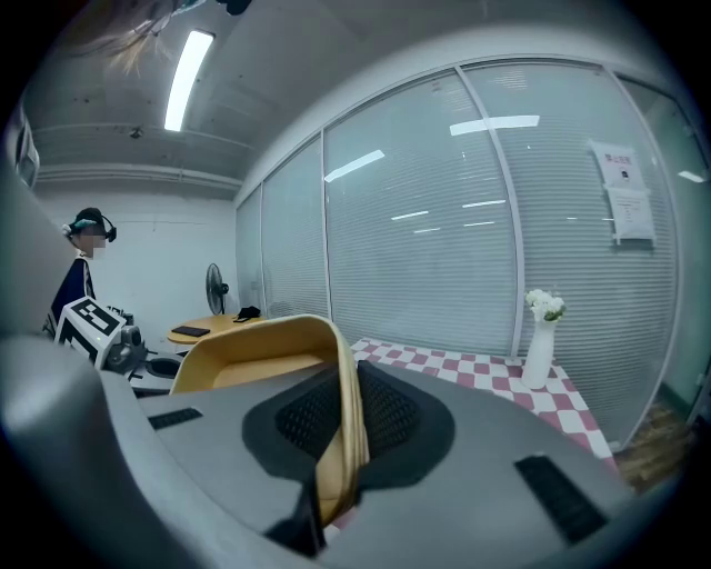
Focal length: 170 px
(1) What's the range from the camera to the point at 440,256? Report lengths in centimeters. Number only.
Solution: 74.3
(2) If I'm looking through this camera, how far away is the point at 466,272? Report lengths in centimeters. Number only.
Solution: 67.9
(3) Is the point at 474,312 farther from the camera than the point at 272,366, or is it the other way around?
Solution: point at 474,312
(4) Which one is more in the foreground, the point at 511,263 or the point at 233,162?
Solution: point at 511,263
(5) How far into the scene is the point at 444,343, counting from the camera? Report lengths in centimeters. Number only.
Solution: 74.5
(6) dist the point at 466,272 to the point at 440,256? Report lengths in centimeters. Number only.
Solution: 14.1
